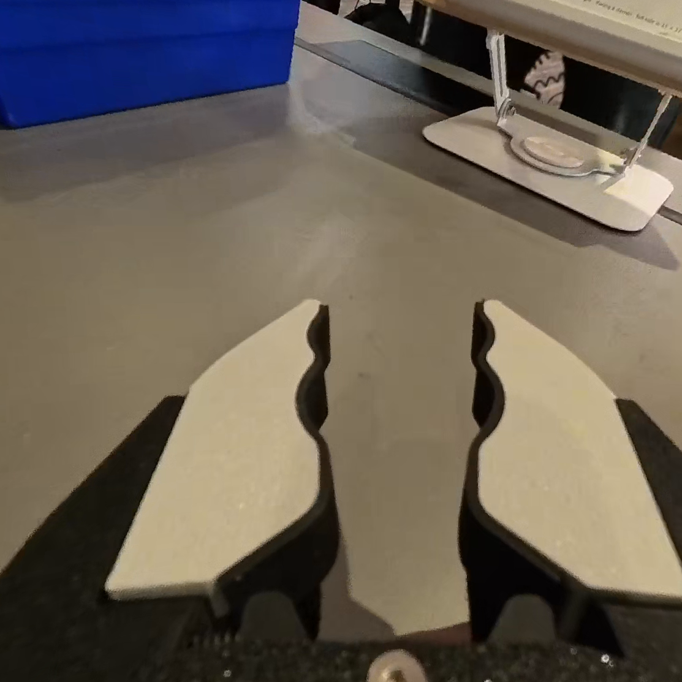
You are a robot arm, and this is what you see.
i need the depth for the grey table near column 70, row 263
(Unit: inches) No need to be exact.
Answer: Maybe 11 inches.
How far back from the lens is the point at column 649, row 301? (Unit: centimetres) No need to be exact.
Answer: Approximately 32 centimetres.
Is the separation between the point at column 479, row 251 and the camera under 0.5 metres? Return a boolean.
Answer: True
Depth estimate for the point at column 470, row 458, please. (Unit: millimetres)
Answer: Roughly 77 millimetres from the viewpoint.
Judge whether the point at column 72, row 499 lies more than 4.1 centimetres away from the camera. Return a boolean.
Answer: True
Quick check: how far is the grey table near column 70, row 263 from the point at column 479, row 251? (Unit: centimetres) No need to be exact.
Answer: About 25 centimetres.
